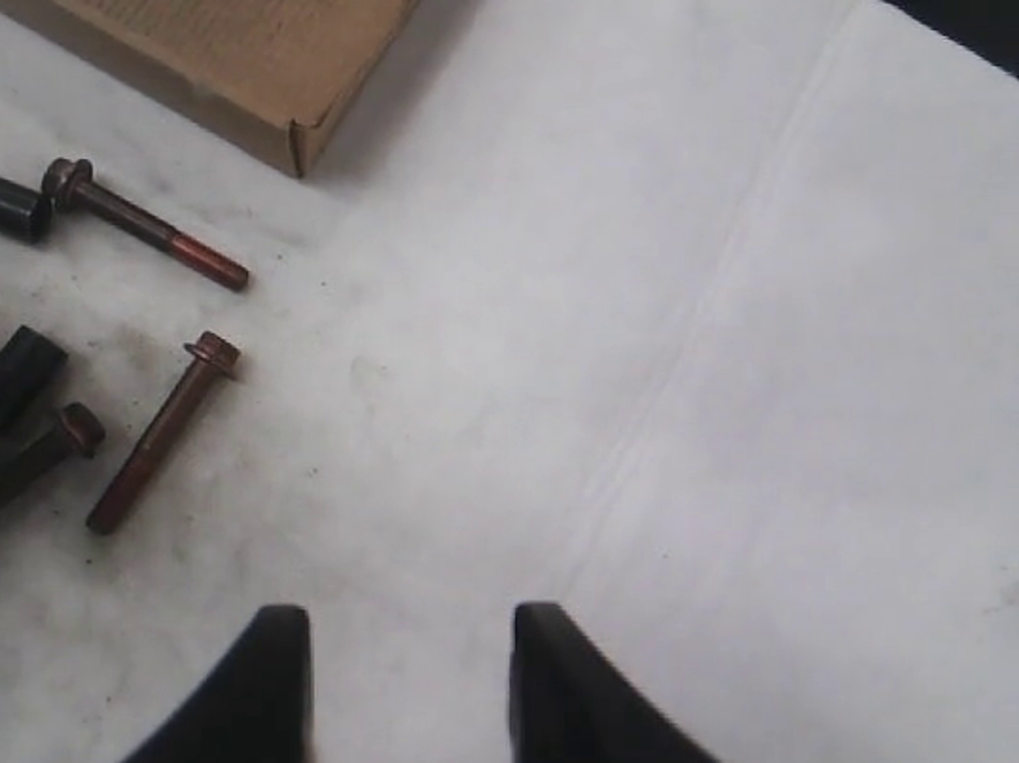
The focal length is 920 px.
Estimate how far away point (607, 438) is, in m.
0.325
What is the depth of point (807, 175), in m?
0.351
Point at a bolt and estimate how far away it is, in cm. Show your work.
Position in the image: (213, 354)
Opposite edges: (111, 533), (220, 340)
Span in the image = sqrt((220 - 111)^2 + (533 - 340)^2) = 222 px
Physical span: about 7.2 cm
Distance = focal length * physical span / span in the image = 920 * 7.2 / 222 = 29.8 cm
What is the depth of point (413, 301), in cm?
33.0
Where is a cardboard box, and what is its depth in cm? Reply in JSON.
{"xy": [264, 70], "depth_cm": 34.2}
